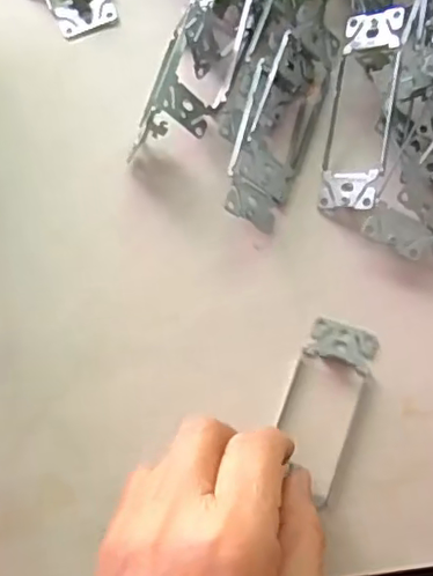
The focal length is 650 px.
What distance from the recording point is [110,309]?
1.125 ft

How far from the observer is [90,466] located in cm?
31.9

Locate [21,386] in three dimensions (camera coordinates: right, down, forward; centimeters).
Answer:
(-9.5, 4.9, 32.2)

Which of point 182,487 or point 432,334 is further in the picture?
point 432,334

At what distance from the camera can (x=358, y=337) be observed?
328 mm

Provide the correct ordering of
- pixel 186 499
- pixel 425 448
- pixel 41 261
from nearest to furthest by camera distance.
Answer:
pixel 186 499 < pixel 425 448 < pixel 41 261

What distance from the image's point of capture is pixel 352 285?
338 mm

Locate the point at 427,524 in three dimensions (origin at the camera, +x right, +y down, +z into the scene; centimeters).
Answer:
(10.2, 11.4, 30.1)

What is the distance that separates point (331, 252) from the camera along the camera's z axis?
346 mm

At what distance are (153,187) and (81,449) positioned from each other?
0.478 ft

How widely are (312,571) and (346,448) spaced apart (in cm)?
7.7

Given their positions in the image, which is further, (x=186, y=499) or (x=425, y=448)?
(x=425, y=448)

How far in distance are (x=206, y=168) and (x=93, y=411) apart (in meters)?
0.145

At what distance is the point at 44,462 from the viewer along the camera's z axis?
1.041 ft

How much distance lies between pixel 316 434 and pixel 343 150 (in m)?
0.158

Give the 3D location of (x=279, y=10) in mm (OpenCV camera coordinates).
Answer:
(36, -157, 379)

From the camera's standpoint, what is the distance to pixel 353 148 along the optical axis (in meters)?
0.365

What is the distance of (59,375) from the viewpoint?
0.328 meters

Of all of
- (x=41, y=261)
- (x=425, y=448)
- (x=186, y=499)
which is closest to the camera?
(x=186, y=499)

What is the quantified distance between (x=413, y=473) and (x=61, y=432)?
6.89 inches

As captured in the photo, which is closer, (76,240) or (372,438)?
(372,438)

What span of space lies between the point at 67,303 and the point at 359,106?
196 mm

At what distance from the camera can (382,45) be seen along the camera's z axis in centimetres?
34.5
